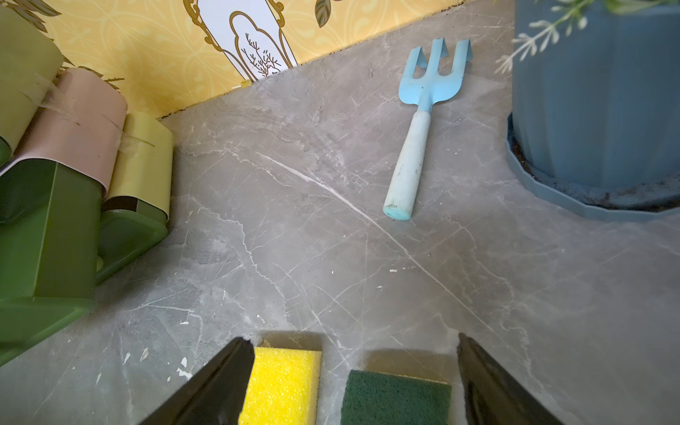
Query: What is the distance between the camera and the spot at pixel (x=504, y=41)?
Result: About 10.9 inches
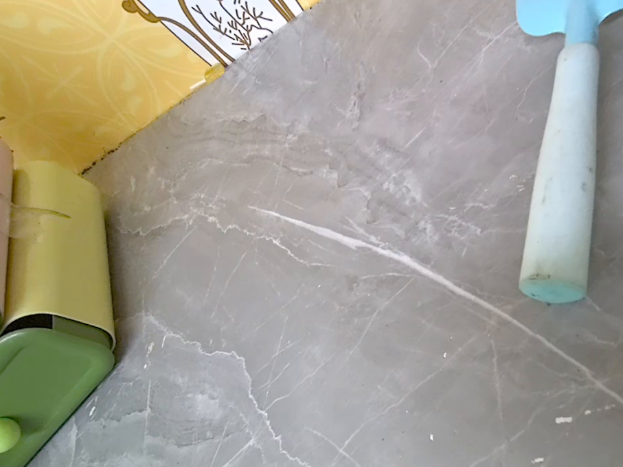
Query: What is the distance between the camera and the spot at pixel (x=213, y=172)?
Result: About 16.7 inches
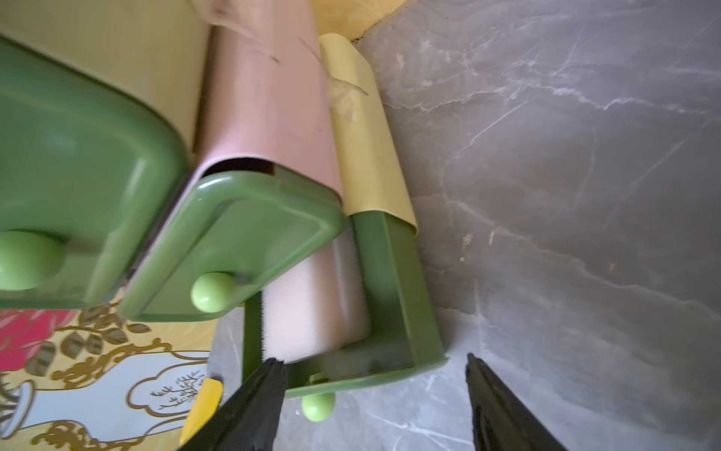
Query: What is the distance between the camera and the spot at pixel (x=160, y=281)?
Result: About 5.8 inches
